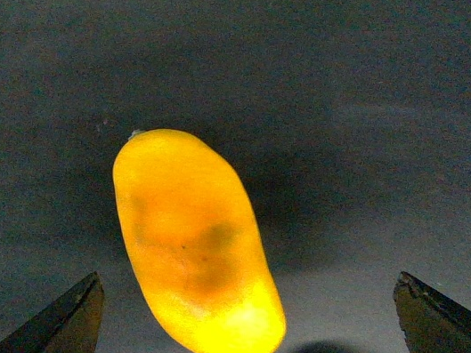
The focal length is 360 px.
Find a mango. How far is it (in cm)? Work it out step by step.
Location: (193, 241)
Endpoints: (133, 267), (257, 229)
Apparent size = sqrt((257 - 133)**2 + (267 - 229)**2) = 130 px
True size ~ 5.8 cm
Depth = focal length * true size / apparent size = 360 * 5.8 / 130 = 16.1 cm
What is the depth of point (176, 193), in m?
0.156
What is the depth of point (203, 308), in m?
0.146
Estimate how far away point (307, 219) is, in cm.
20.2
